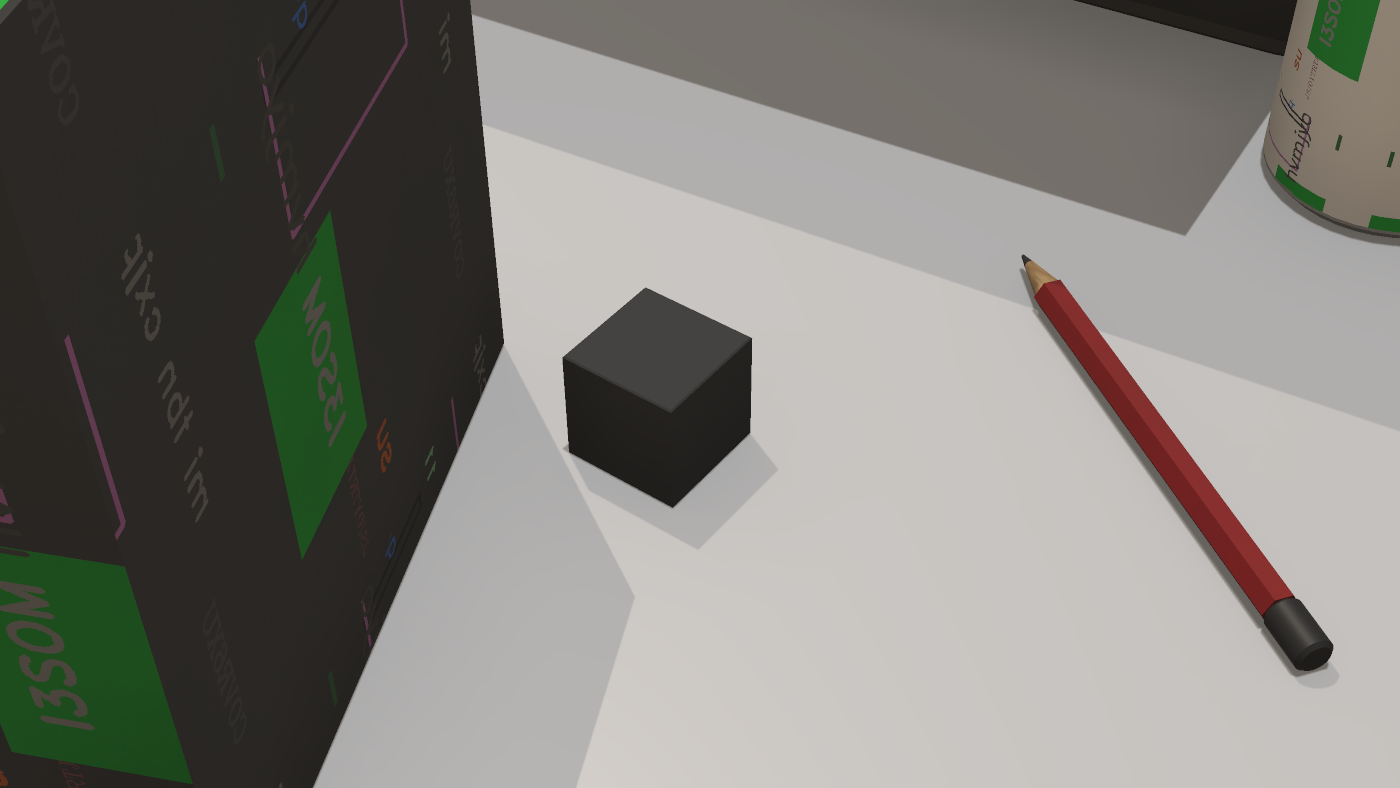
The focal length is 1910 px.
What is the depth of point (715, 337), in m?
0.443
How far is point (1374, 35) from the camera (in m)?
0.481
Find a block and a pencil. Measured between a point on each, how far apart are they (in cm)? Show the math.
Block: at (658, 395), depth ≈ 42.9 cm
Pencil: at (1184, 477), depth ≈ 44.1 cm
Gap across the image ≈ 12.3 cm
Depth gap = 44.1 - 42.9 = 1.2 cm
Straight-line distance = √(gap across the image² + depth gap²) = √(12.3² + 1.2²) = 12.4 cm
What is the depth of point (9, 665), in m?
0.313
